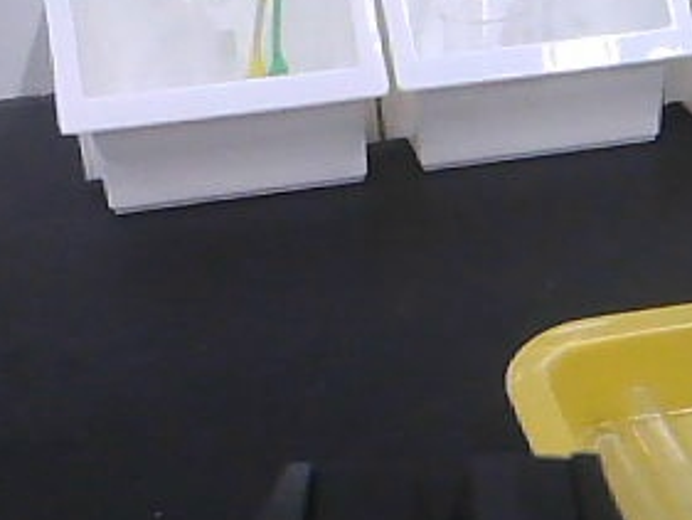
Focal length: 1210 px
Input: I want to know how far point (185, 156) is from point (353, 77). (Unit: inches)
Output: 3.7 in
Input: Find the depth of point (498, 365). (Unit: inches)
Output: 18.4 in
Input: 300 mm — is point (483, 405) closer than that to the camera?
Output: no
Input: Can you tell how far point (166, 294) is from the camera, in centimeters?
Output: 54.7 cm
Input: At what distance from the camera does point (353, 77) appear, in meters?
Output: 0.590 m
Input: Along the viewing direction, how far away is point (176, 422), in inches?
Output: 18.0 in
